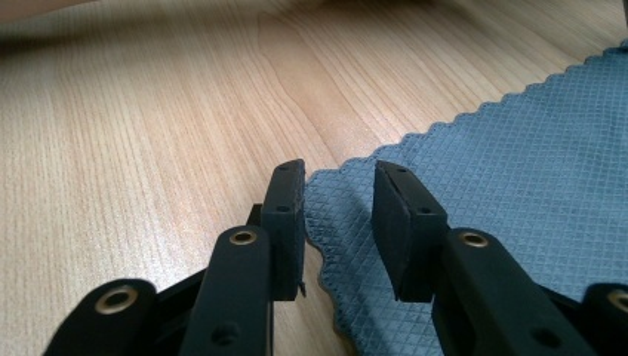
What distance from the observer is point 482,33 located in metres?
0.166

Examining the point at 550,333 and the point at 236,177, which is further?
the point at 236,177

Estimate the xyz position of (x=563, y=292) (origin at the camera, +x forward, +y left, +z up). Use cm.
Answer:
(10.0, -7.8, -3.6)

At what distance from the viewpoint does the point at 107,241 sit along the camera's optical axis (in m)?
0.107

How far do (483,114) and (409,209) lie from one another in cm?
8.8

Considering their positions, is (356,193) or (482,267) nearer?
(482,267)

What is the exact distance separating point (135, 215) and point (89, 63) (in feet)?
0.296

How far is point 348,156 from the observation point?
0.412ft

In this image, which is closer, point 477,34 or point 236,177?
point 236,177

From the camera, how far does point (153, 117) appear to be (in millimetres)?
135

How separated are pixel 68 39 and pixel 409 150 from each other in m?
0.174

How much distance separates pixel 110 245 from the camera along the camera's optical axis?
106mm

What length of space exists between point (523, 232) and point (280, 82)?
0.113 metres

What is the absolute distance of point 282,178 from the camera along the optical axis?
8.8cm

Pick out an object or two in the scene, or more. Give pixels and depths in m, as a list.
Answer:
- cloth (517, 149): 0.128 m

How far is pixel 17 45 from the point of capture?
157mm

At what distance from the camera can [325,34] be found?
0.537 feet

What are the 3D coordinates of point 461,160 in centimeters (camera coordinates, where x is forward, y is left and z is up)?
(12.5, -5.8, 0.7)
